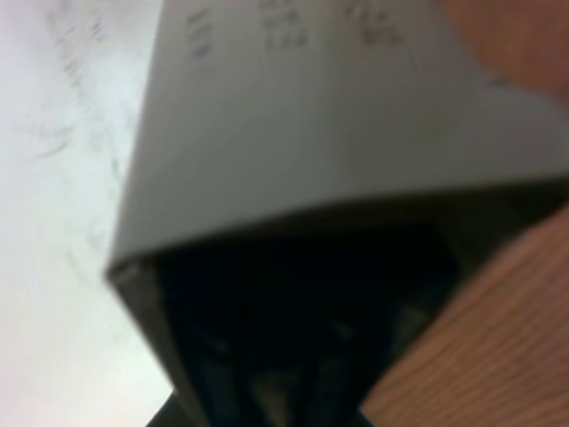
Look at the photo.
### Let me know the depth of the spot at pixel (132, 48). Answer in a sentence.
From the lens, the spot at pixel (132, 48) is about 159 millimeters away.

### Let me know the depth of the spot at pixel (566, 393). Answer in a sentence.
From the lens, the spot at pixel (566, 393) is about 229 millimeters away.

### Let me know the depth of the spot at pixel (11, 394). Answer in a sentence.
From the lens, the spot at pixel (11, 394) is about 235 millimeters away.

